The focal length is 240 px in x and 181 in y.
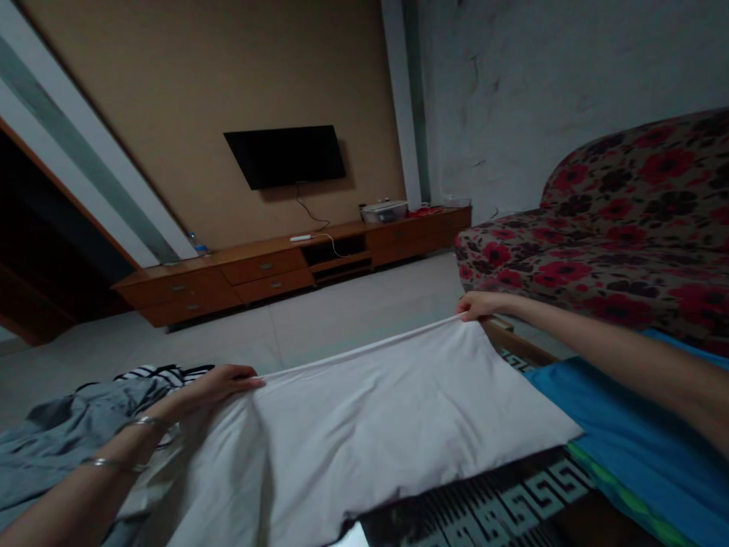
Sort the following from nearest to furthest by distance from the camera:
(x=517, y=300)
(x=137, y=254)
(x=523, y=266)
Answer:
(x=517, y=300)
(x=523, y=266)
(x=137, y=254)

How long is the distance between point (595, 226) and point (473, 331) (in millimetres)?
1177

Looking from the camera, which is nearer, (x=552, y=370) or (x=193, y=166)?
(x=552, y=370)

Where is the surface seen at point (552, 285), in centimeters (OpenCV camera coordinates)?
(64.9, 5.3, 79.8)

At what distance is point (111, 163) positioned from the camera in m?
1.378

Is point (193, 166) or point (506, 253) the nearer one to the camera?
point (506, 253)

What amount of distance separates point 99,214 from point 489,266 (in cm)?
232.8

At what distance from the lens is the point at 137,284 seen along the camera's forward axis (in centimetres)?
149.3

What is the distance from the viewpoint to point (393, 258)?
6.516ft

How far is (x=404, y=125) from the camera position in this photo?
1925 mm

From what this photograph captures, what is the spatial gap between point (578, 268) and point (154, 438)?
112.1 cm

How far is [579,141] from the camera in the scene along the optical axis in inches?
51.19

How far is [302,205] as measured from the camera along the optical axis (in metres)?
1.940

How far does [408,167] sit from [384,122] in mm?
448

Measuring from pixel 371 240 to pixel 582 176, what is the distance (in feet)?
3.996

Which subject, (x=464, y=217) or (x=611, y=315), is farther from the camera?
(x=464, y=217)

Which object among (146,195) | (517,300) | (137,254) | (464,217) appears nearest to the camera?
(517,300)

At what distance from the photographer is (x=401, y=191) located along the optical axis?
2302 millimetres

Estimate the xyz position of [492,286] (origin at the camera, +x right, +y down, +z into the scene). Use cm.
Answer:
(57.1, 7.6, 103.5)

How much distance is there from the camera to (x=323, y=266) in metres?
1.741

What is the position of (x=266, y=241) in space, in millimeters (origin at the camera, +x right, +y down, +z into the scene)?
(-760, -324, 1871)

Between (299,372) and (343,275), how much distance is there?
154.2cm

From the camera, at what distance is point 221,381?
35.6 centimetres
